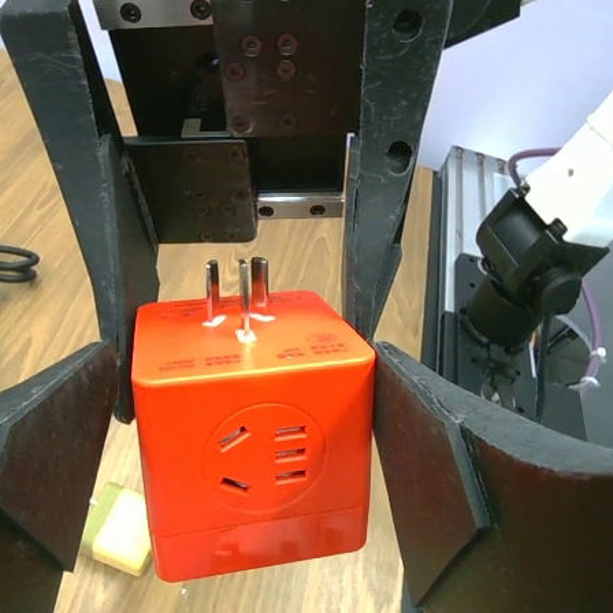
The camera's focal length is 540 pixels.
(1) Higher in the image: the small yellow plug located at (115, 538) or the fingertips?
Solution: the fingertips
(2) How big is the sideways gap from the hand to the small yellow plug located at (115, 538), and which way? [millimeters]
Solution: left by 82 millimeters
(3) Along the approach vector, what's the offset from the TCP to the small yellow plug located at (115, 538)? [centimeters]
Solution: approximately 0.6 centimeters
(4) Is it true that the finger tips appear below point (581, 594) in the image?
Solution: no
